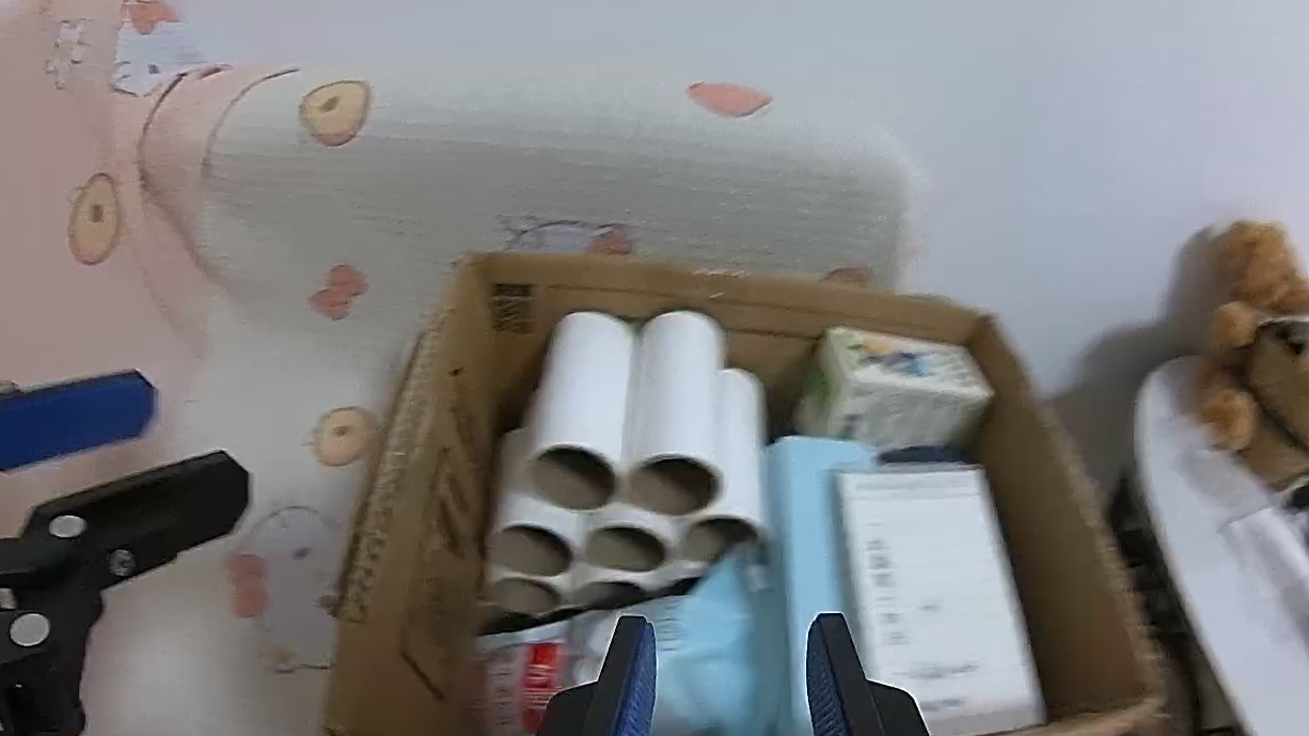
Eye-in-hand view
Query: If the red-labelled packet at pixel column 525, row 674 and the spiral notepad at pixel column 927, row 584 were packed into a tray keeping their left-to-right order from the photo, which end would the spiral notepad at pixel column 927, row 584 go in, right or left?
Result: right
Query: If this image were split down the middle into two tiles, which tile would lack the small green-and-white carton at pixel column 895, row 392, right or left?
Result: left
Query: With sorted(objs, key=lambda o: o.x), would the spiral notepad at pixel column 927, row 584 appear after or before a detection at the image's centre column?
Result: after
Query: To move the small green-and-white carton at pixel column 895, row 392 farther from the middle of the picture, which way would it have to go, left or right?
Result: right
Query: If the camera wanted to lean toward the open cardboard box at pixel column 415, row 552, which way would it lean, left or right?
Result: left
